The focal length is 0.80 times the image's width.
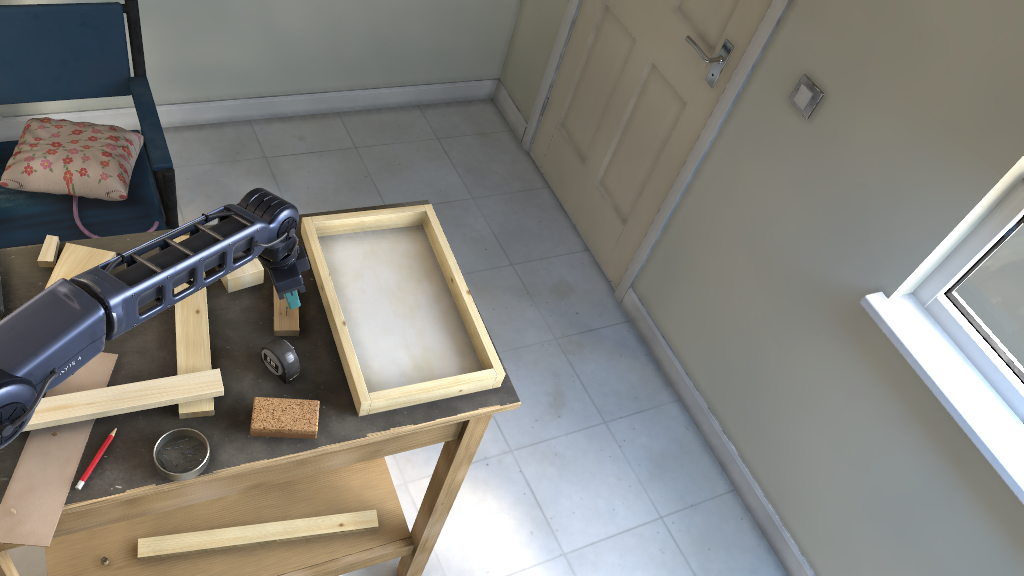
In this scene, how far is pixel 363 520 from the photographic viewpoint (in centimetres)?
206.6

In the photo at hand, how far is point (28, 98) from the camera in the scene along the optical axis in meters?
2.270

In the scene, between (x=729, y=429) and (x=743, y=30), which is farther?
(x=729, y=429)

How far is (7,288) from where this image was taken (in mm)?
1473

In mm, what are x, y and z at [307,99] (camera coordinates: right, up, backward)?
(-817, 753, -3311)

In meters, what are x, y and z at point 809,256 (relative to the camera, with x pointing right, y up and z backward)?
(0.821, 0.087, -2.288)

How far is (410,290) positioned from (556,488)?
3.702 ft

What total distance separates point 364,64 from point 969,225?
2.285 meters

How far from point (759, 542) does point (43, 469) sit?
2.090 metres

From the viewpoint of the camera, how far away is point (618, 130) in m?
2.974

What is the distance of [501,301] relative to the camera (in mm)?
2998

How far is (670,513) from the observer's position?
8.584ft

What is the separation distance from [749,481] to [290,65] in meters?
2.239

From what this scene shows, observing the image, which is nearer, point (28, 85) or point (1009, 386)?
point (1009, 386)

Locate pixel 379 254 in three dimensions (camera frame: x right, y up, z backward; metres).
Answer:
(-0.277, 0.070, -1.733)

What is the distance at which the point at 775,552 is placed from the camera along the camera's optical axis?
102.87 inches

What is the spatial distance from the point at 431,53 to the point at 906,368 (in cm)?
221.2

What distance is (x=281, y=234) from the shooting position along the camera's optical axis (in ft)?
4.333

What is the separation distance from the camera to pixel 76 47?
2.214 meters

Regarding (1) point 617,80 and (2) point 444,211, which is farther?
(2) point 444,211

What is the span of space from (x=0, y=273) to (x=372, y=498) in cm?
102.1

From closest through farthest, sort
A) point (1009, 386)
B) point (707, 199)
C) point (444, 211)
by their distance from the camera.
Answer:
point (1009, 386)
point (707, 199)
point (444, 211)

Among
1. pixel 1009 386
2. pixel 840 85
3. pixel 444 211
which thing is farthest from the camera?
pixel 444 211
